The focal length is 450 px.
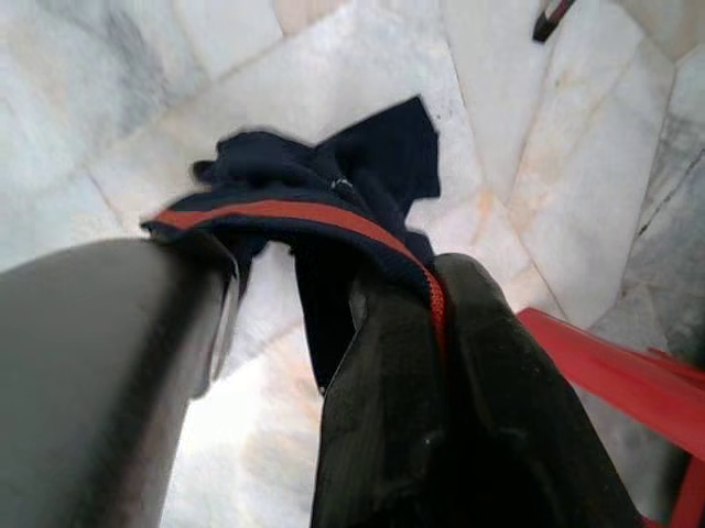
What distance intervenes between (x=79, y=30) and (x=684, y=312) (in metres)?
1.040

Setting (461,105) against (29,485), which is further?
(461,105)

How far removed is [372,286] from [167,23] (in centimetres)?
55.3

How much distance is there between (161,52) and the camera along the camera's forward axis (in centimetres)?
50.8

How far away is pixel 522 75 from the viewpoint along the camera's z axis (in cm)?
62.0

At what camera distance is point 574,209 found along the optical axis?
69.7 centimetres

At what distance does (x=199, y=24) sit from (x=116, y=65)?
0.106 metres

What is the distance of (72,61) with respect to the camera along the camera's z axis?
19.27 inches

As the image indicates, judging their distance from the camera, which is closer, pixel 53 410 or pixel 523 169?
pixel 53 410

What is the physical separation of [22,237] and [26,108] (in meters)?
0.146

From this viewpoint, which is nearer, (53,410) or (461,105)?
(53,410)

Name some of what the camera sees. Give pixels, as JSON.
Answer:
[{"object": "red hanger", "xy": [628, 380]}, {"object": "navy garment", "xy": [375, 154]}]

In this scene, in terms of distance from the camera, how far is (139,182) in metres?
0.533

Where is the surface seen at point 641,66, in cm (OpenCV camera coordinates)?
(42.8, -28.7, 66.0)

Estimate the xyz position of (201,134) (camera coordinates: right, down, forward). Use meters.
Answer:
(-0.188, -0.150, 0.538)

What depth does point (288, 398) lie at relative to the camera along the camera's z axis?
24.93 inches

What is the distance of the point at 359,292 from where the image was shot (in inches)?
2.97

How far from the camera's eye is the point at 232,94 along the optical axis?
1.758 feet
